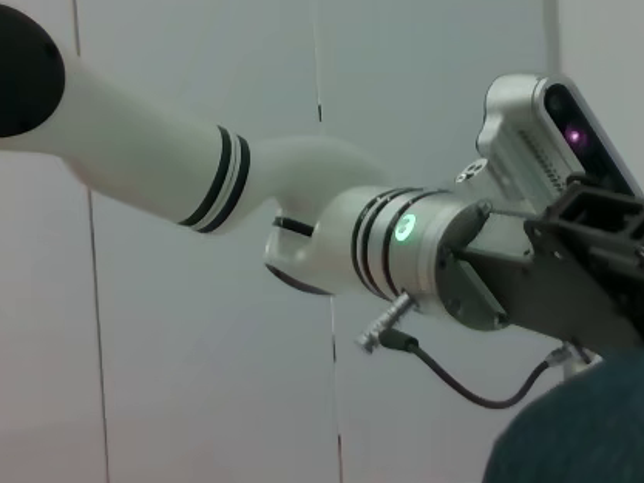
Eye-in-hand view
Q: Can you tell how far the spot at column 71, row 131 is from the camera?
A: roughly 0.45 m
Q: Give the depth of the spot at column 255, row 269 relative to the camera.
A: roughly 1.52 m
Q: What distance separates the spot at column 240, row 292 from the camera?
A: roughly 1.53 m
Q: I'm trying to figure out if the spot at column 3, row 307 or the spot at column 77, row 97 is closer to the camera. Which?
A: the spot at column 77, row 97
